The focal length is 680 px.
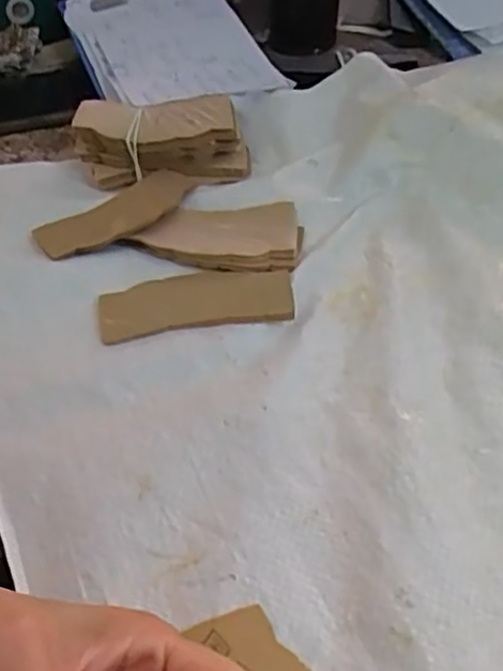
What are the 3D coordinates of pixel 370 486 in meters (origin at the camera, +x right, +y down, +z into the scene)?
(0.054, 0.068, 0.319)

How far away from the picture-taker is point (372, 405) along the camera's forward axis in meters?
0.355

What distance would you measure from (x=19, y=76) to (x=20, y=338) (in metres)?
0.357

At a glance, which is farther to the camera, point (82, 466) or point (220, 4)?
point (220, 4)

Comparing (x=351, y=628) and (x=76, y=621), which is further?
(x=351, y=628)

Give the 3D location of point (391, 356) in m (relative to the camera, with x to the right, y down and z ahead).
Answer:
(0.074, 0.011, 0.375)

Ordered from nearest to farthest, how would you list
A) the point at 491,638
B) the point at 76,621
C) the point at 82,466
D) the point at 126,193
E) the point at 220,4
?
1. the point at 76,621
2. the point at 491,638
3. the point at 82,466
4. the point at 126,193
5. the point at 220,4

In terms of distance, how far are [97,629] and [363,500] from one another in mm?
142

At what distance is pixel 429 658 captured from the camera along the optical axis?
0.266m

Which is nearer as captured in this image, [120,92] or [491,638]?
[491,638]

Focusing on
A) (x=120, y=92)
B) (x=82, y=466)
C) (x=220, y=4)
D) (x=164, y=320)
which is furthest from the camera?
(x=220, y=4)

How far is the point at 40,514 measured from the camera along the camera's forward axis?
0.309 m

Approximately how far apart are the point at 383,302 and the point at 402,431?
0.312 ft

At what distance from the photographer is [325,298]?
1.349 feet

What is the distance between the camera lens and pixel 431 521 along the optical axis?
304 millimetres

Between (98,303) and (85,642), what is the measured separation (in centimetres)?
22.3

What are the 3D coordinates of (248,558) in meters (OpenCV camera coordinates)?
(-0.002, 0.094, 0.294)

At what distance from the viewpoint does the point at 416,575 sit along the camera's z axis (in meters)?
0.288

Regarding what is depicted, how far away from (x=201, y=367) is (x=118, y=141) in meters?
0.192

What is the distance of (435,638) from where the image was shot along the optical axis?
272 mm

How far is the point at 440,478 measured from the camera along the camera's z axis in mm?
322

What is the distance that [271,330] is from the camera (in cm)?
38.4

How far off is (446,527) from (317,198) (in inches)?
9.65
